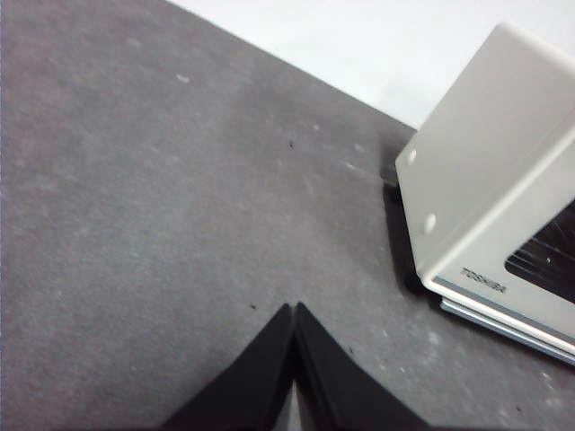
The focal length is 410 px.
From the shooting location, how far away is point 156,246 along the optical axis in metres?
0.27

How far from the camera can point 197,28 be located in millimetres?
608

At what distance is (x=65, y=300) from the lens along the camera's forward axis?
21.7 centimetres

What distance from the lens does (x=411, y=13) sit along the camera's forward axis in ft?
2.05

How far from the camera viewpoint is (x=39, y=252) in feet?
0.76

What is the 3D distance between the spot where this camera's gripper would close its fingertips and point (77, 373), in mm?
133

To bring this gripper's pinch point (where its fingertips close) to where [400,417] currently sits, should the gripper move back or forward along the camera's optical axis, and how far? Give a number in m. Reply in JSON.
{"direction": "back", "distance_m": 0.058}

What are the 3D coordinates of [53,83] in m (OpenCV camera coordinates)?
(-0.206, -0.114, 0.351)

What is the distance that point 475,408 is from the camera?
29.0cm

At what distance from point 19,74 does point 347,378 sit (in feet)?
1.25

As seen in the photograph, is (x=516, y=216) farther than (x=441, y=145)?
No

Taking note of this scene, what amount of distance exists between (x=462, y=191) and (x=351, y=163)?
197 mm

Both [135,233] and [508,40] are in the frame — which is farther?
[508,40]

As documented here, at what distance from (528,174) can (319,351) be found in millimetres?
235

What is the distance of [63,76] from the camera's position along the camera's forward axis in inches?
14.36

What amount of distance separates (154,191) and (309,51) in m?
0.46

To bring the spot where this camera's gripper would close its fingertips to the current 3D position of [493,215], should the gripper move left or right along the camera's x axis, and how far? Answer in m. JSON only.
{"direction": "right", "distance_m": 0.137}

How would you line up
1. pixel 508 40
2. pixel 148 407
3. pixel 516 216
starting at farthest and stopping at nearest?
pixel 508 40
pixel 516 216
pixel 148 407

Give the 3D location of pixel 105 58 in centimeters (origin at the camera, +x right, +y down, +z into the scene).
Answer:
(-19.4, -16.2, 42.1)

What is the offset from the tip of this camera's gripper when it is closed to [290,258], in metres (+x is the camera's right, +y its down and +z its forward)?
(-0.004, 0.004, 0.198)

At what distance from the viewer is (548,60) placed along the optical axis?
0.29m

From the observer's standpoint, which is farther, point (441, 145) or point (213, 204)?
point (441, 145)

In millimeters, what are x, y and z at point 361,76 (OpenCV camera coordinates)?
(113, -234, 687)

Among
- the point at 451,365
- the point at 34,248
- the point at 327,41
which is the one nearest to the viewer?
the point at 34,248

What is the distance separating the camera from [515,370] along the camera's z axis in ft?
1.12

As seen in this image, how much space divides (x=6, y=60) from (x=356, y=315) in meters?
0.36
